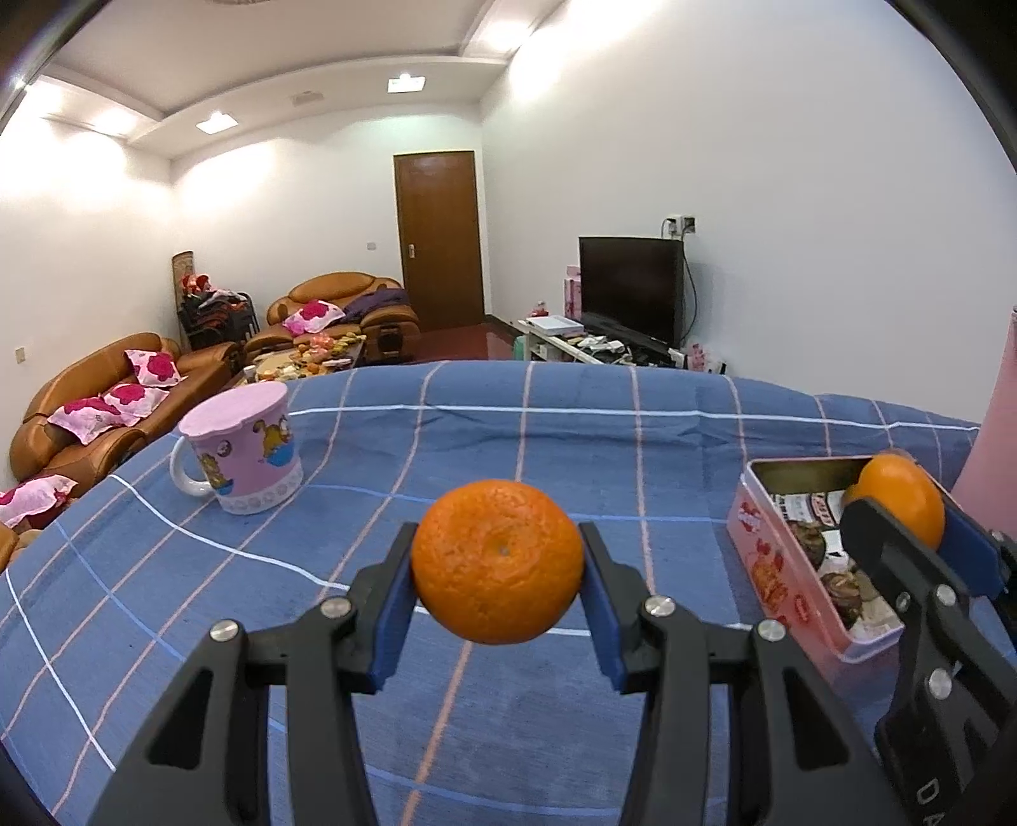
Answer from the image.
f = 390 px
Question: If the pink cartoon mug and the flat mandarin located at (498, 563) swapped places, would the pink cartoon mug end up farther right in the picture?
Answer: yes

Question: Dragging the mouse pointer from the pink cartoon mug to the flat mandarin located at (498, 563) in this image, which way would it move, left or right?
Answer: right

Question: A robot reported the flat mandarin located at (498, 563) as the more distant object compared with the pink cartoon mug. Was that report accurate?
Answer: no

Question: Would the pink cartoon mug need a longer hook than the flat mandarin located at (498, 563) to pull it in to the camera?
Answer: yes

